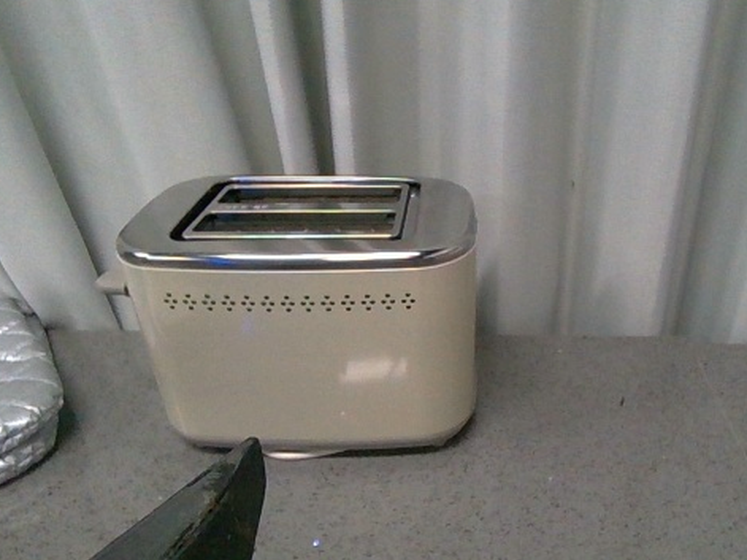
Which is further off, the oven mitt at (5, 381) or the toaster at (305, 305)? oven mitt
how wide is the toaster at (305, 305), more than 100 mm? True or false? true
